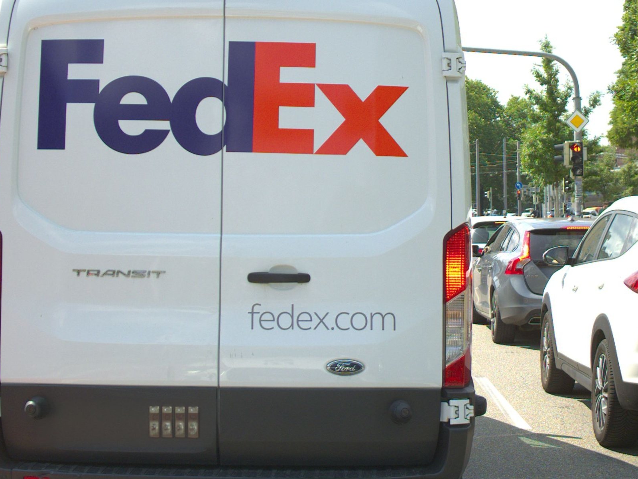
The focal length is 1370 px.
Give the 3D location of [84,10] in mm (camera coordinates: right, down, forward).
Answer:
(-909, -882, 5290)

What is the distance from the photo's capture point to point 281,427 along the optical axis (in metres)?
5.08

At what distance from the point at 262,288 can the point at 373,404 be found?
601mm

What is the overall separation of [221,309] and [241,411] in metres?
0.39

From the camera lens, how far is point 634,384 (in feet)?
27.0

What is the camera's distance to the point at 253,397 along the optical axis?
16.7 feet

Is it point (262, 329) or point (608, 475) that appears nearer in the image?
point (262, 329)

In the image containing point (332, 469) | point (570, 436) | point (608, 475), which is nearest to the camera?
point (332, 469)

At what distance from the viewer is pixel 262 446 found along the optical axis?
508 centimetres

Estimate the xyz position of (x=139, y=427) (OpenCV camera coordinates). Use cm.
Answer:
(-68, 71, 516)

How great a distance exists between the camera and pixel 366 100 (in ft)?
17.1

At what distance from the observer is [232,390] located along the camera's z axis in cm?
514

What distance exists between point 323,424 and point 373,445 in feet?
0.66

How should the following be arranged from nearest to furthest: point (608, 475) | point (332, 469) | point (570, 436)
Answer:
point (332, 469)
point (608, 475)
point (570, 436)

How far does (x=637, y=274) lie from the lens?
8710 millimetres

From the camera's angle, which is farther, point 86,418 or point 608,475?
point 608,475

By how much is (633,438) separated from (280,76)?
14.4 ft

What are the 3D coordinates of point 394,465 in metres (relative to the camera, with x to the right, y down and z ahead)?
(0.28, 0.85, 5.16)

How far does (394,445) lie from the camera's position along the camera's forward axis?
5.18 m

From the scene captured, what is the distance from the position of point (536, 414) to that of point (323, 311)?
224 inches

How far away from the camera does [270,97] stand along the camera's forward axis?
5.23 metres

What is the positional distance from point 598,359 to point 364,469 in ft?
15.8
